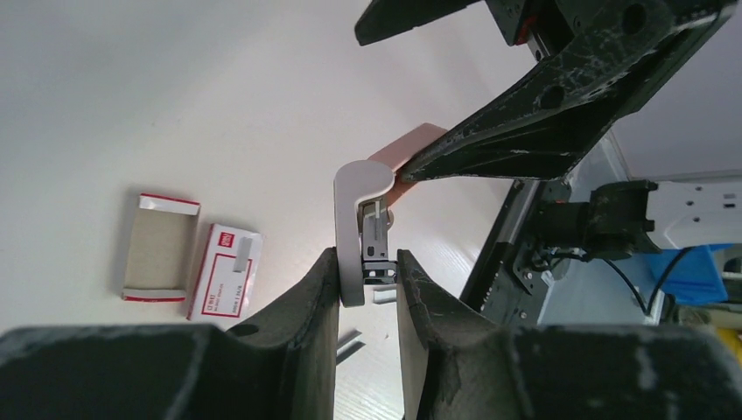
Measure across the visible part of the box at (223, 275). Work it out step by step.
True size ≈ 3.7 cm
Edges: (200, 271), (253, 282)
Apparent size = √((253 - 200)² + (282 - 271)²) = 54 px
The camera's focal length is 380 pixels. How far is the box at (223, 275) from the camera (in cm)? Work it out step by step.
Distance from the camera = focal length · true size / apparent size = 380 · 3.7 / 54 = 26.0 cm
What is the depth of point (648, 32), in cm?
10.3
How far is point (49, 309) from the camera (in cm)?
21.7
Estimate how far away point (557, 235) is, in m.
0.50
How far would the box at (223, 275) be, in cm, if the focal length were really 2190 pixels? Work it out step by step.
Distance from the camera = focal length · true size / apparent size = 2190 · 3.7 / 54 = 150.1 cm
